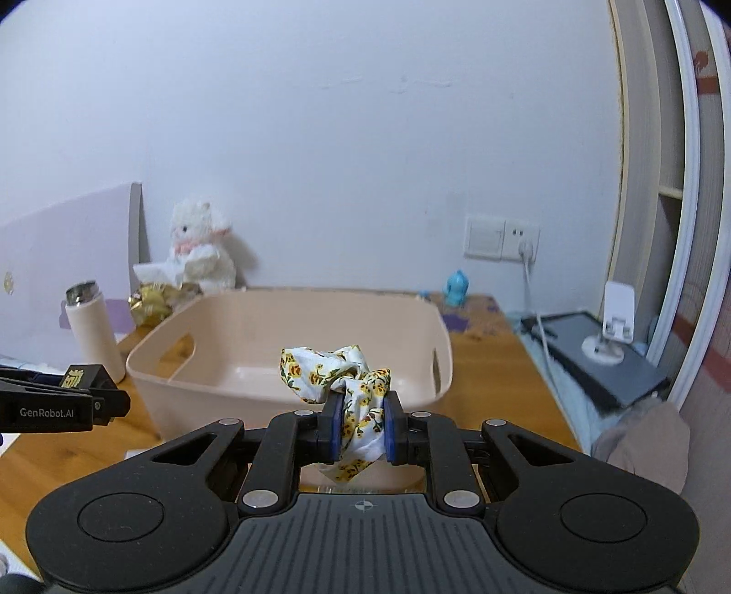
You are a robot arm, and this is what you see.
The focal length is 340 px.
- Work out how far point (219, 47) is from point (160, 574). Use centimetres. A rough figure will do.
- 86 cm
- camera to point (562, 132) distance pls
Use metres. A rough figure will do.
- 0.57 m
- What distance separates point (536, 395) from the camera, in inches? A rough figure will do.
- 16 in
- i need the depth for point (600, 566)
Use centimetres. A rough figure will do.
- 3 cm
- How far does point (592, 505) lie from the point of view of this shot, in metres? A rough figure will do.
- 0.05 m
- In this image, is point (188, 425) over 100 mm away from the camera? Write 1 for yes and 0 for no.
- 1
